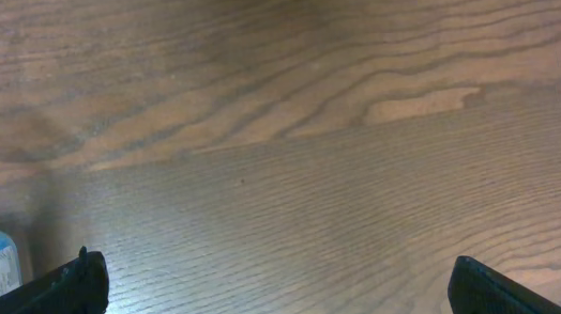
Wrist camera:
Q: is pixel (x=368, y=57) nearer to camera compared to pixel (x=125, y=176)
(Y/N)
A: N
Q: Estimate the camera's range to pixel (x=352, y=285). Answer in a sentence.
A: The z-distance from the camera to pixel (x=352, y=285) is 29.3 centimetres.
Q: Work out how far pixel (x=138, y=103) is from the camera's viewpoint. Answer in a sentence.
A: The distance between the camera and pixel (x=138, y=103) comes out to 25.8 centimetres.
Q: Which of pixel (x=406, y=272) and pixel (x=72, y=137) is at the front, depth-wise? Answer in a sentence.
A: From the camera's viewpoint, the closer of pixel (x=406, y=272) and pixel (x=72, y=137) is pixel (x=72, y=137).
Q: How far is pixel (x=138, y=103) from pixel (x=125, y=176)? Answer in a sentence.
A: Pixel (x=125, y=176) lies at a distance from pixel (x=138, y=103) of about 5.6 centimetres.
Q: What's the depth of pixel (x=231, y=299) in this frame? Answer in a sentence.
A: Pixel (x=231, y=299) appears at a camera distance of 27.0 centimetres.
